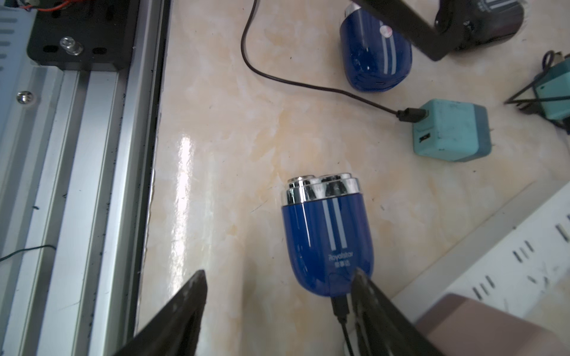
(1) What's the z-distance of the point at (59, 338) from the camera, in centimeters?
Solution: 12.1 centimeters
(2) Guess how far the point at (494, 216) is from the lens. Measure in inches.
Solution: 6.5 inches
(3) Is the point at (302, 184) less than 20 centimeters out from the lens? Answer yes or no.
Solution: Yes
